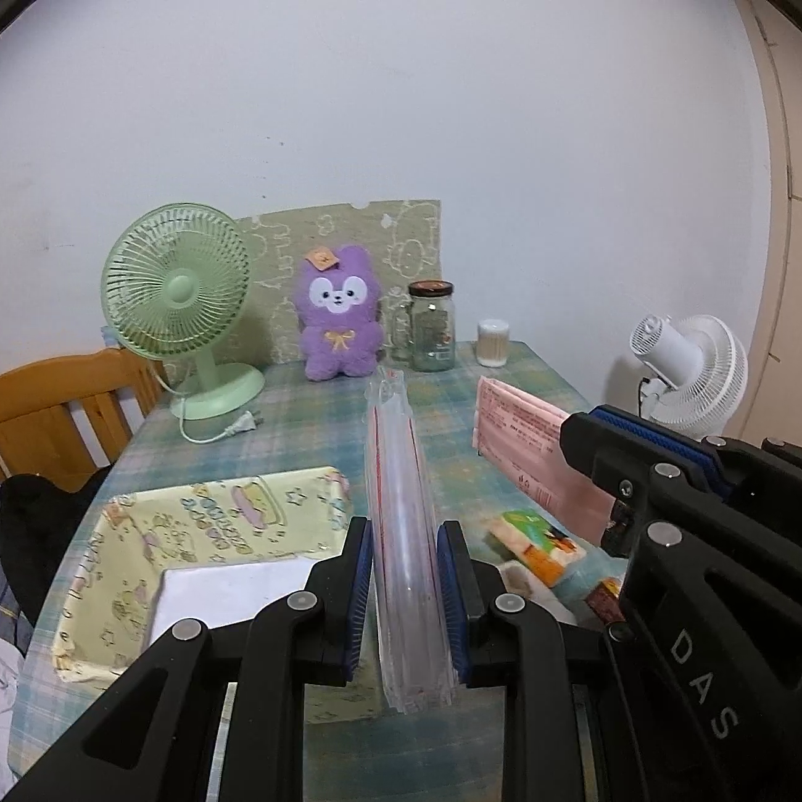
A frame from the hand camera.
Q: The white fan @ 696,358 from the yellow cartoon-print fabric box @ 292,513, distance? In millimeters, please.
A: 802
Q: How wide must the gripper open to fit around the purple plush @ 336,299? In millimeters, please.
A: 126
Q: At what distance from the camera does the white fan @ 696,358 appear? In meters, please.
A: 0.603
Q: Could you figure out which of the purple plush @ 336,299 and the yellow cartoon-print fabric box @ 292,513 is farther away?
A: purple plush
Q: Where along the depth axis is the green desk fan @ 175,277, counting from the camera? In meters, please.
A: 0.387
